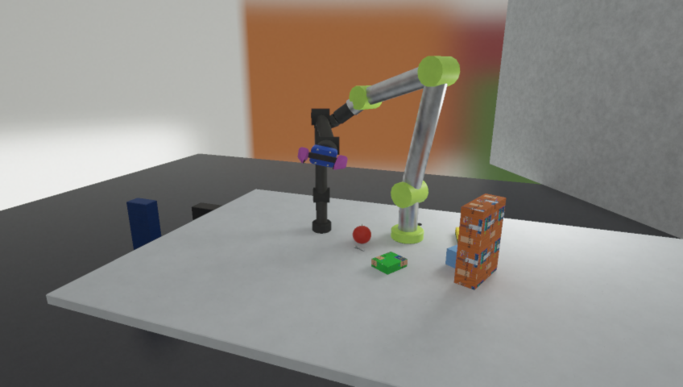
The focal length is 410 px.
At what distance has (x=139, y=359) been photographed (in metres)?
2.126

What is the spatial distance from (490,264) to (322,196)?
60.1cm

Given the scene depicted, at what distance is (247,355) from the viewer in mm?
902

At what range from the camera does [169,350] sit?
7.216ft

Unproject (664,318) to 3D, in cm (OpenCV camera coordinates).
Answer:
(78.7, 30.4, 100.9)

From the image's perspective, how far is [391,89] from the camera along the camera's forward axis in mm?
1400

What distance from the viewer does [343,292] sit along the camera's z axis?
43.88 inches

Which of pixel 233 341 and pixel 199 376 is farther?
pixel 199 376

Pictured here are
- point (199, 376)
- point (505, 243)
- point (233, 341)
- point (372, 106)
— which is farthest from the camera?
point (199, 376)

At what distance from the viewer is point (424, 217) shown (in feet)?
5.495

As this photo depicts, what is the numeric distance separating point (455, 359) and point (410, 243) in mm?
580

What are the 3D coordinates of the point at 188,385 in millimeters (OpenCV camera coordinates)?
(-722, 909, 1957)

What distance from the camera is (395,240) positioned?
1.435 meters

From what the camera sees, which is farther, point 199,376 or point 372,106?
point 199,376

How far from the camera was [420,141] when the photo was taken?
1.311m

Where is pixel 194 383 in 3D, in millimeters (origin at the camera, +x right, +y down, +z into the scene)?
(-701, 904, 1972)

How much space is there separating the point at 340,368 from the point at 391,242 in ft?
2.142

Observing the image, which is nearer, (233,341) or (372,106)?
(233,341)

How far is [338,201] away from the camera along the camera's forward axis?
1.856 metres

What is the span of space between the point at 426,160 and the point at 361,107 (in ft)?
1.171

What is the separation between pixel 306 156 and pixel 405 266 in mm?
460

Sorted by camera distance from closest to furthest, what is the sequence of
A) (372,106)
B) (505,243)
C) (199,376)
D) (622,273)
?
1. (622,273)
2. (505,243)
3. (372,106)
4. (199,376)

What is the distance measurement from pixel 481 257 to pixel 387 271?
0.263m
